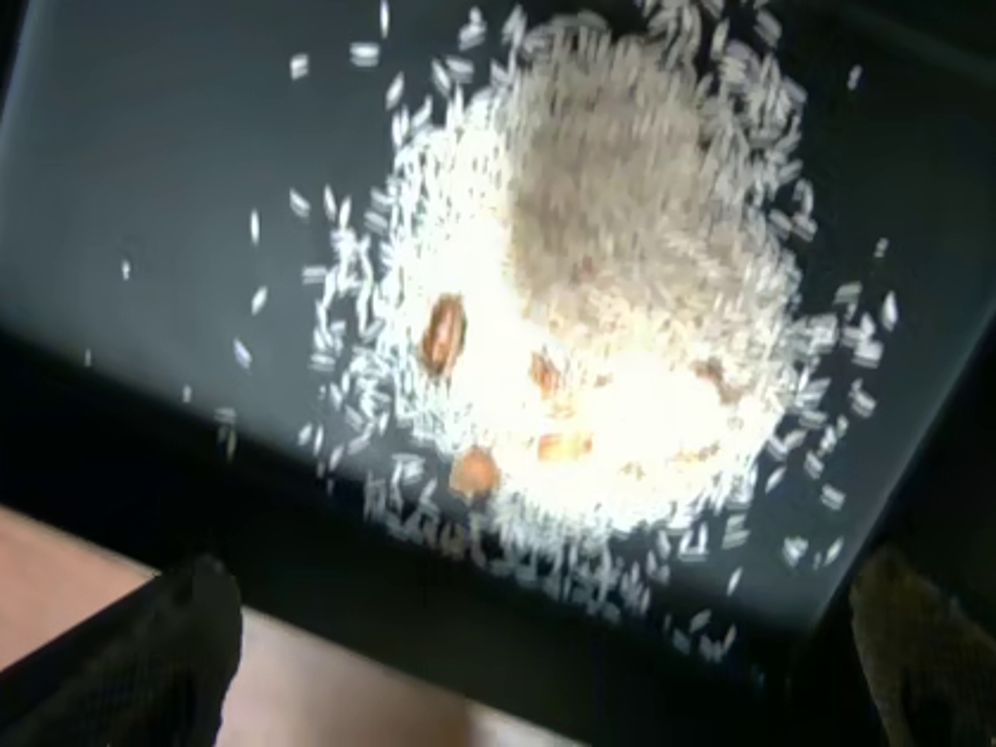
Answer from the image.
Query: Move the end effector until it points at the black tray at (86, 174) — how far in each direction, sideways and vertical?
Result: Left 11.6 centimeters; up 1.9 centimeters.
Query: Measured only along the gripper's pointing direction, how far away from the fingertips is the black tray at (86, 174)?
Result: 12.2 centimeters.
